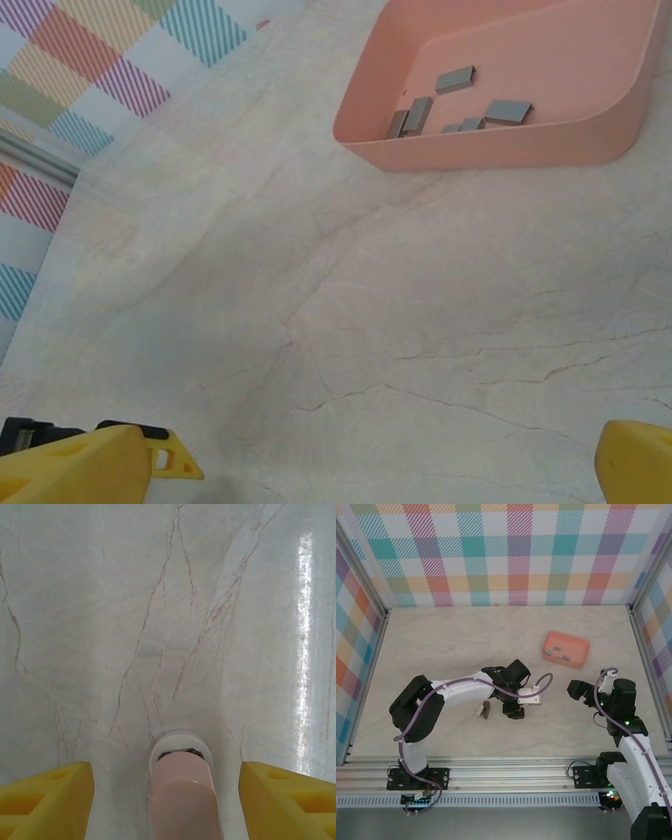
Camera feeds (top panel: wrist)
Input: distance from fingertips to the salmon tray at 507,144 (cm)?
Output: 18.5 centimeters
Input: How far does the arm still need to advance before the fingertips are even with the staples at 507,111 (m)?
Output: 0.216 meters
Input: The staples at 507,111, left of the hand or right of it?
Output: Right
